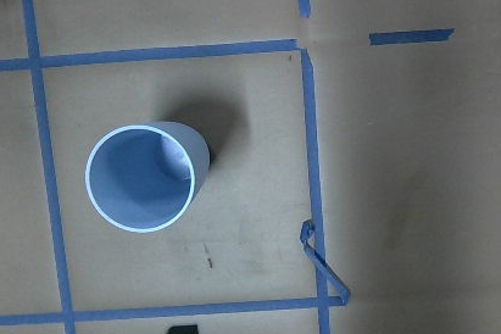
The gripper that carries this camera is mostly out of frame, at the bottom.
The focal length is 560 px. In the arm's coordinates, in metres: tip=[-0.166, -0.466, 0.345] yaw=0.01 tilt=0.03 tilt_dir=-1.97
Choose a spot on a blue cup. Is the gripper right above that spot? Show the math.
Blue cup: at (146, 170)
Going straight down, the gripper lands at: (350, 139)
Error right in the image ≈ -0.178 m
Error up in the image ≈ -0.022 m
Image right, in the arm's axes = (cos(yaw), sin(yaw)) = (cos(0.01), sin(0.01)) = (1.000, 0.010)
Image up, in the arm's axes = (-sin(yaw), cos(yaw)) = (-0.010, 1.000)
Move = error right × image right + error up × image up = -0.178 × (1.000, 0.010) + (-0.022) × (-0.010, 1.000) = (-0.178, -0.024) m
New position = tip + move = (-0.166, -0.466) + (-0.178, -0.024) = (-0.344, -0.490) m
Distance to move = √((-0.178)² + (-0.024)²) = 0.180 m
Lined up (within 0.02 m)? 0.180 ≥ 0.02, so no
